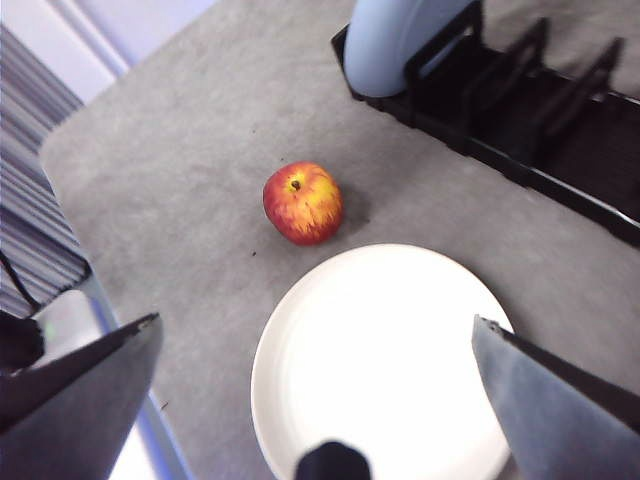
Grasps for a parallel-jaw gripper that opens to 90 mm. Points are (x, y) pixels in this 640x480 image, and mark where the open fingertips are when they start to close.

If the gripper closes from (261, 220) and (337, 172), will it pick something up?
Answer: Yes

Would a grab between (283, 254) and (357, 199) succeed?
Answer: No

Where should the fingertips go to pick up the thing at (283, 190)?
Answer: [[266, 234], [346, 180]]

